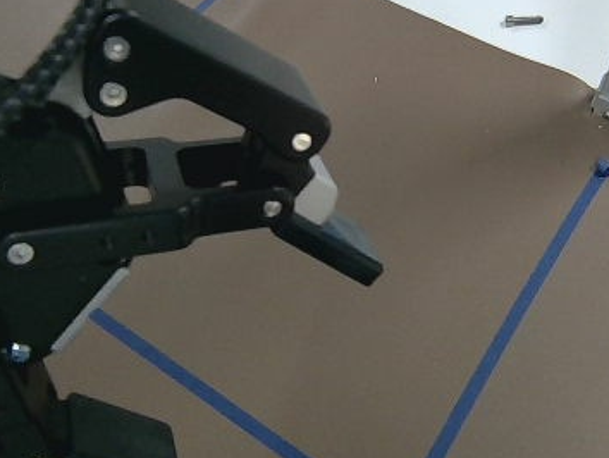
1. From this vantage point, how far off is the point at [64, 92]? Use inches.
7.9 in
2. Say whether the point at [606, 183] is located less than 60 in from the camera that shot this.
Yep
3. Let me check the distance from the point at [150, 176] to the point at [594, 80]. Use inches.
27.4 in
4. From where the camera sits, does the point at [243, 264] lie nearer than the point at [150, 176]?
Nope
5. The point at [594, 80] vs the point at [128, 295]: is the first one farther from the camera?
Yep
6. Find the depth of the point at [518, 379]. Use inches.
21.6 in
